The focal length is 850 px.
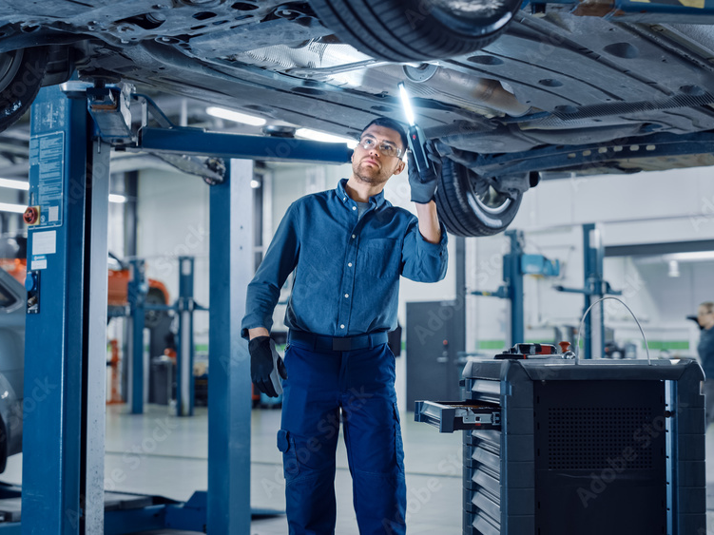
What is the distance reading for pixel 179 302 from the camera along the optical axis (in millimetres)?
12102

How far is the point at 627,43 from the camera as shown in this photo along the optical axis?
9.18 ft

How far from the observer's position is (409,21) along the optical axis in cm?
190

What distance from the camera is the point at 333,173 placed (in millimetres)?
14675

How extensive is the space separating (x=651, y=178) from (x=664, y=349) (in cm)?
349

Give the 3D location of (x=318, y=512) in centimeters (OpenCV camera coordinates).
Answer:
(-11, 71, 246)

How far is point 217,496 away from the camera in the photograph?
3.84 m

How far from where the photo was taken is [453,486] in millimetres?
5746

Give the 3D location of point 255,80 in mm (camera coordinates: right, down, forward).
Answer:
(-358, -659, 3002)

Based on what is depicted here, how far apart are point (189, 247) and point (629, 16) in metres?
14.4

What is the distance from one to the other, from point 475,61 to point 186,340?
33.6ft

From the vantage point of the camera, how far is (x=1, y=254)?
10.4 m

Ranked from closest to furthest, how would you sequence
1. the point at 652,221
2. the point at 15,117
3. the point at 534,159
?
1. the point at 15,117
2. the point at 534,159
3. the point at 652,221

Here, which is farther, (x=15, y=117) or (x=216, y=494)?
(x=216, y=494)

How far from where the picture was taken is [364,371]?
2.53 meters

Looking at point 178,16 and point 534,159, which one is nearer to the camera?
point 178,16

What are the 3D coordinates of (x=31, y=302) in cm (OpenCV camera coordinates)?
(-119, 13, 311)

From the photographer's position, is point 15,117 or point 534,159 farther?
point 534,159

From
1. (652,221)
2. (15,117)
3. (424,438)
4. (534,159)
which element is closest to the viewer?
(15,117)

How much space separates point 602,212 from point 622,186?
52 centimetres

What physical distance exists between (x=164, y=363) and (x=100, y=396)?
12.2 metres

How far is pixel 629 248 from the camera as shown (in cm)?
1553

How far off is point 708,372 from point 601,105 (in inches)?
195
